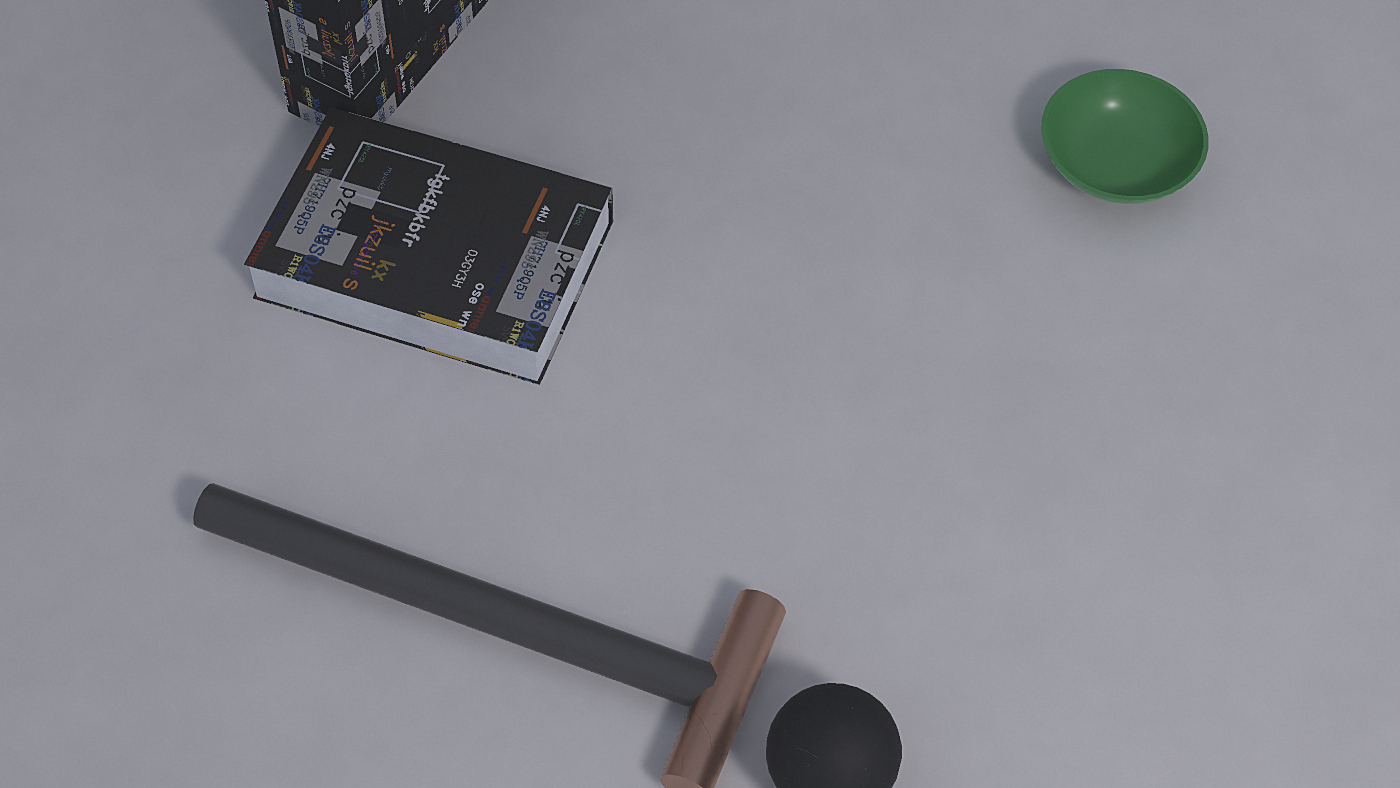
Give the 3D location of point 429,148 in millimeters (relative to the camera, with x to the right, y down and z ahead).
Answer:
(-156, -141, 1311)

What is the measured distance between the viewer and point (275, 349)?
1.28 m

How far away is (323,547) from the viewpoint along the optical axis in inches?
46.54

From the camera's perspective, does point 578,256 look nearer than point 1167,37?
Yes

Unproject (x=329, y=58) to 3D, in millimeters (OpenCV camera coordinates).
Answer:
(-210, -191, 1293)

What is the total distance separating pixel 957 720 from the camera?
3.820 feet

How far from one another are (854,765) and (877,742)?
1.7 centimetres

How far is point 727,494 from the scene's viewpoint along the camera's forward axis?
123.2 centimetres

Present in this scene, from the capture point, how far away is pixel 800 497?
1232 mm

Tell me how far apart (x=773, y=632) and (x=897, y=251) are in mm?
267

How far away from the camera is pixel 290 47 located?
4.286 feet

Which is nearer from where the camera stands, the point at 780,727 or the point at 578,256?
the point at 780,727

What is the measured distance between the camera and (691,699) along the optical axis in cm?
114.7

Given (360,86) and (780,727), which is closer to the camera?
(780,727)

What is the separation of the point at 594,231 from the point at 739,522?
0.640ft

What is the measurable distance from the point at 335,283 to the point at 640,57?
0.26 meters

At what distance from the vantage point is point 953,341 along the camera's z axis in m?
1.29
